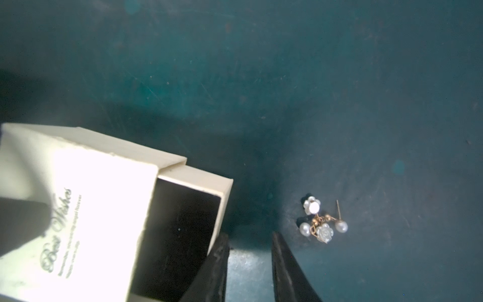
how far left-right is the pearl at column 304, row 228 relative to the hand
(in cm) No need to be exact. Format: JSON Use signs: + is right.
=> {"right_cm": 4}
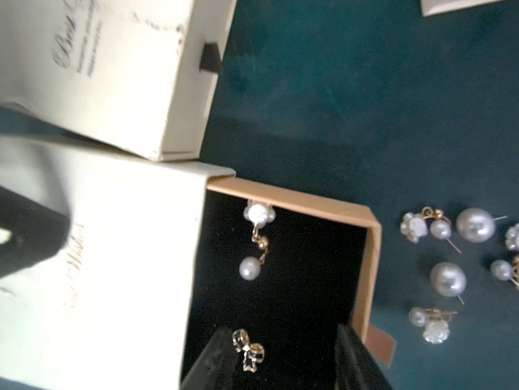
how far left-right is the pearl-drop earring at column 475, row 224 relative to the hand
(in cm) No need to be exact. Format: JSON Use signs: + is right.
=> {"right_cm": 9}
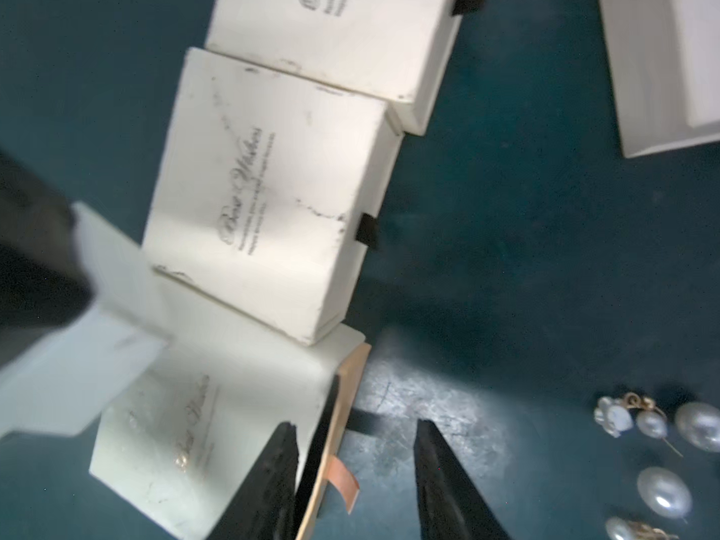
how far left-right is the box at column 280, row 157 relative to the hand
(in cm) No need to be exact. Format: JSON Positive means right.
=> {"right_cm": -2}
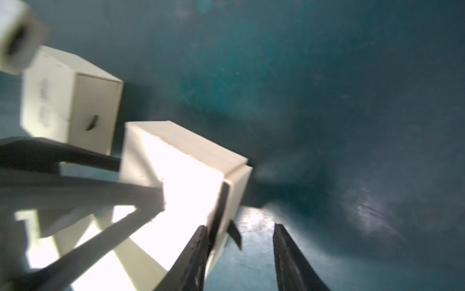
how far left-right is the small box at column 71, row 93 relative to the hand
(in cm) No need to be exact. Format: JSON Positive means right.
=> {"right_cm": -13}
